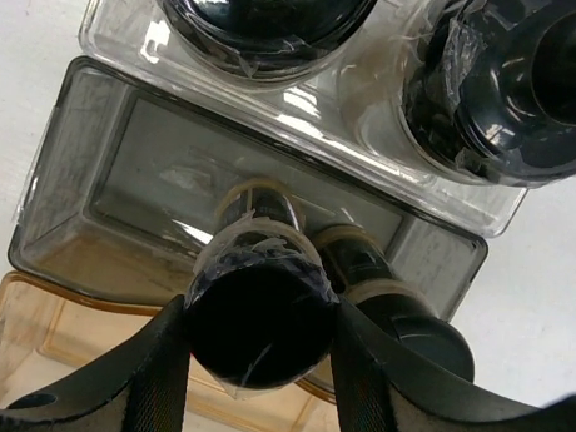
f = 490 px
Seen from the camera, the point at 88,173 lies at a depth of 0.22 m.
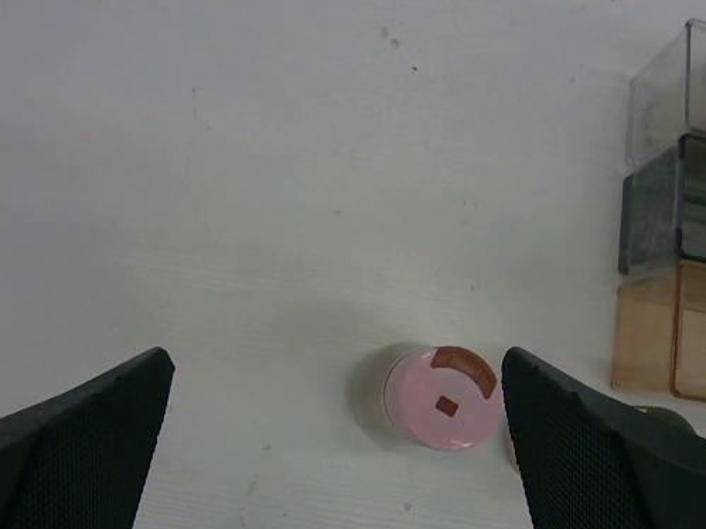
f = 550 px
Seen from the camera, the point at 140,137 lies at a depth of 0.36 m.
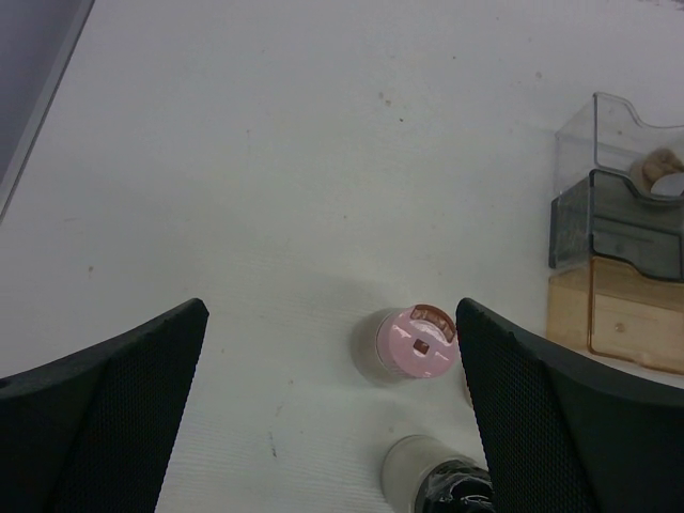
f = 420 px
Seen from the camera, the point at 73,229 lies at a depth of 0.35 m.
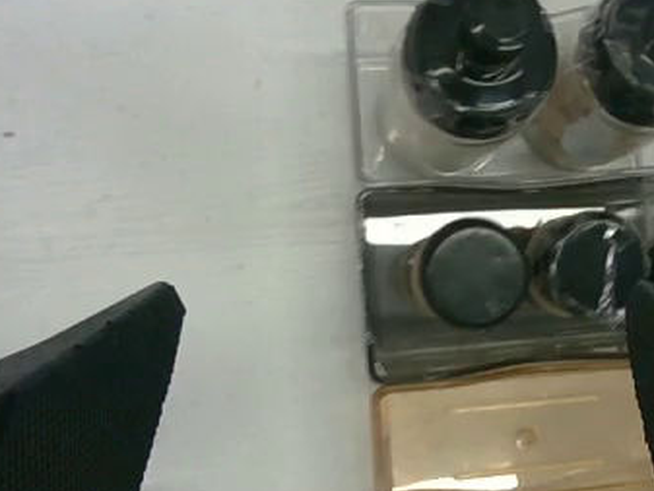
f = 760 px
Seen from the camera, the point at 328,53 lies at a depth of 0.38 m.
